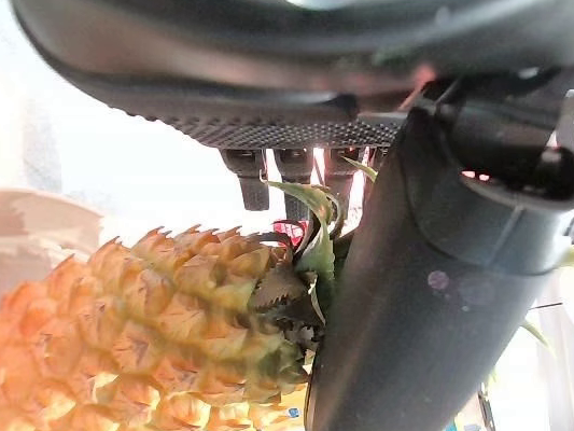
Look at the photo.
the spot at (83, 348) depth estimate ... 91 millimeters.
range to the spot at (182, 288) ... 92 millimeters.
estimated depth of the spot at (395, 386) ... 64 millimeters.
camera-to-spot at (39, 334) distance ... 97 millimeters.
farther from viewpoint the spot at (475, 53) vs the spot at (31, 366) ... The spot at (31, 366).
